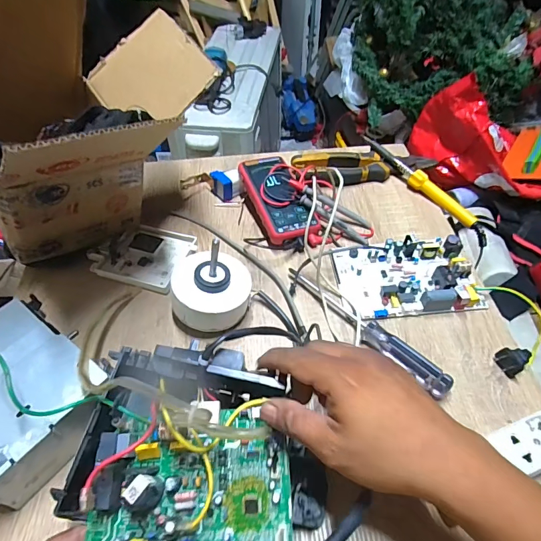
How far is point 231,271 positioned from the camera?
0.454 meters

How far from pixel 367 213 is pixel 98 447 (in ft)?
1.493

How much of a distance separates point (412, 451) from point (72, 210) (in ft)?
1.370

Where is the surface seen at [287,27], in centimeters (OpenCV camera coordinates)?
(7.9, -112.6, 181.7)

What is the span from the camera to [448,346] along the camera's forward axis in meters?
0.446

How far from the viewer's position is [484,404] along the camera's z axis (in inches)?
15.97

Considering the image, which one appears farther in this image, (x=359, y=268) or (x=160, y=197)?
(x=160, y=197)

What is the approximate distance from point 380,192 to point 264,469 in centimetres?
44.8

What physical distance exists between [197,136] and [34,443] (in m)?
0.957

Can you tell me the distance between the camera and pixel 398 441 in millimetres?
247

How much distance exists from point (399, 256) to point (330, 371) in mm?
288

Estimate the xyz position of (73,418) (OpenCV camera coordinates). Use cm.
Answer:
(-17.7, 13.4, 35.4)

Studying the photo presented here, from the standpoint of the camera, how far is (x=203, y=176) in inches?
24.27

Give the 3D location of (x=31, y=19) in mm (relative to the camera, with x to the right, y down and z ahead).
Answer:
(-244, -257, 402)

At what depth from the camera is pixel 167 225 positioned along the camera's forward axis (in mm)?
573

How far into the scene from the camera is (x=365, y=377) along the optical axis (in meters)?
0.269

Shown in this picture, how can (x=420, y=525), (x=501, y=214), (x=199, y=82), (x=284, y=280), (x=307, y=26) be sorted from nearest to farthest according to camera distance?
(x=420, y=525), (x=199, y=82), (x=284, y=280), (x=501, y=214), (x=307, y=26)

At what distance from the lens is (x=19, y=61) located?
437mm

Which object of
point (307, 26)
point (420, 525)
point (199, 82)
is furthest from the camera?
point (307, 26)

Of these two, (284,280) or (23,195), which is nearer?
(23,195)

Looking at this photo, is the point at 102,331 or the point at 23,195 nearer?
the point at 23,195

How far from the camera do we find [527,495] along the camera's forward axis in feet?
0.785

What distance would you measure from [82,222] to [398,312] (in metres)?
0.397
